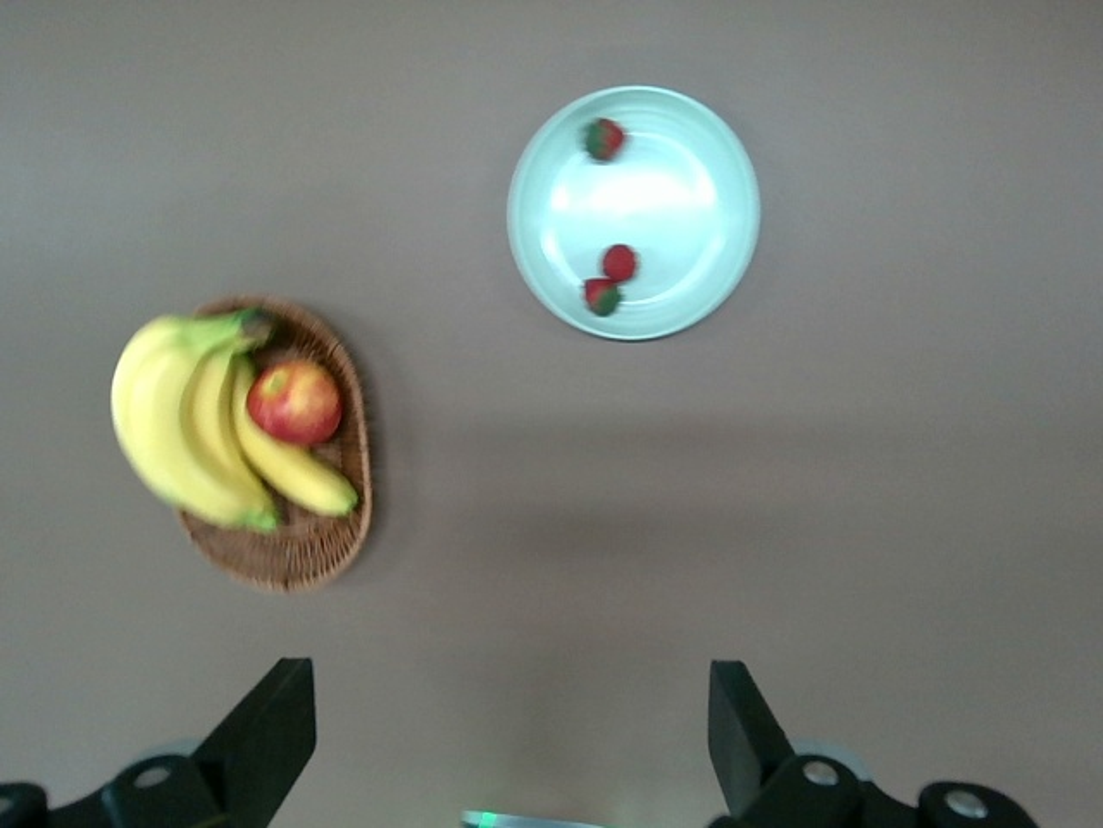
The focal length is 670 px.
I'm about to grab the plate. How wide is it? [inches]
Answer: about 8.0in
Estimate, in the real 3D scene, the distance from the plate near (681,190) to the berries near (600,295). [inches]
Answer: about 4.2in
